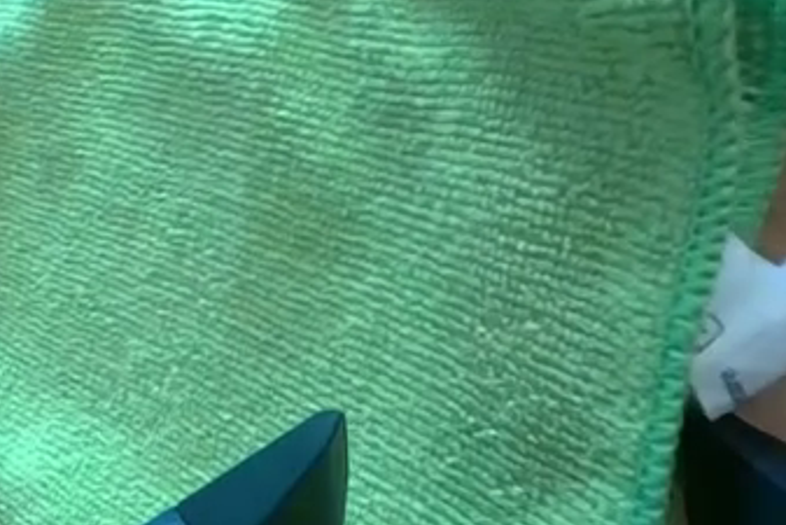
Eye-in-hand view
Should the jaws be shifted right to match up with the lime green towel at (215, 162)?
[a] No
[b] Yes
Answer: a
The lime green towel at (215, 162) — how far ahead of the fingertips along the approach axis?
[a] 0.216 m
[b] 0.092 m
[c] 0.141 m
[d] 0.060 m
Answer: d
